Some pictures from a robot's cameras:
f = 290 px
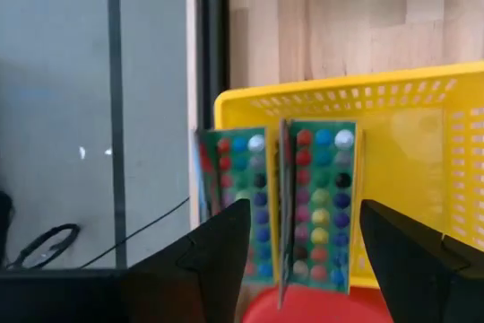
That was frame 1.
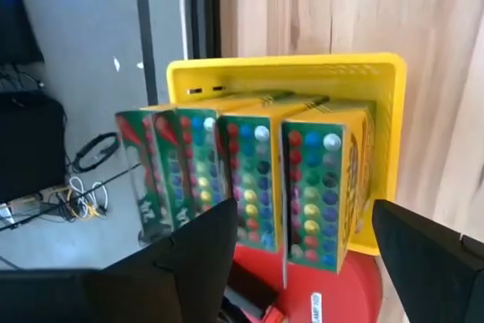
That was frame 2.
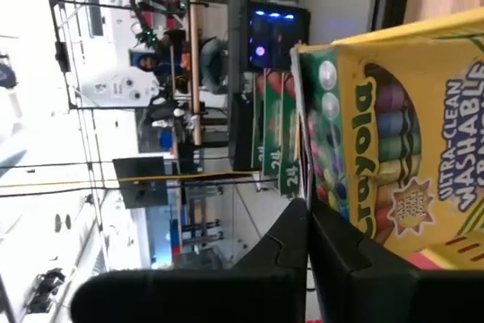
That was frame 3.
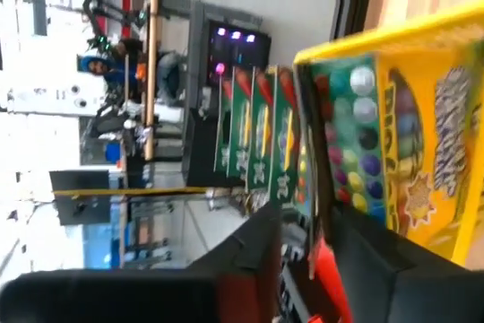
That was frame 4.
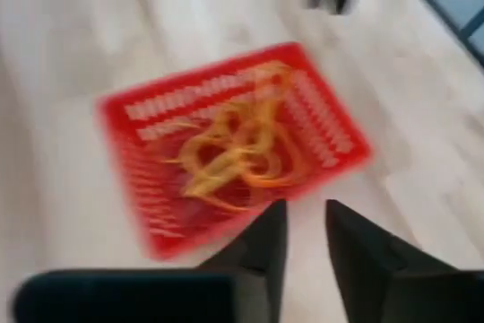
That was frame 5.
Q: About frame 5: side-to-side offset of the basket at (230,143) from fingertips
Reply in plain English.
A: 5.2 cm to the left, more or less.
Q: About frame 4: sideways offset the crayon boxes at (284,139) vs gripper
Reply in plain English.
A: About 0.9 cm to the left.
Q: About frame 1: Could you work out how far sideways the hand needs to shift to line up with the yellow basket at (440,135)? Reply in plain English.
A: 9.6 cm to the right.
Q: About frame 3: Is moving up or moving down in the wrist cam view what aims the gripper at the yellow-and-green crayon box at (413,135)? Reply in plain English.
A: The gripper should go up.
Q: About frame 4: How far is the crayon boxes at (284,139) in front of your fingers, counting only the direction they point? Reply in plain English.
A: Something like 1.3 cm.
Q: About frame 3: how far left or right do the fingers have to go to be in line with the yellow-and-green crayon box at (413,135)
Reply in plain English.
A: 4.2 cm to the right or so.
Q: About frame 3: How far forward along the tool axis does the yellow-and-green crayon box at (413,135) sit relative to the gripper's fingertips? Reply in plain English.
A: 1.4 cm ahead.
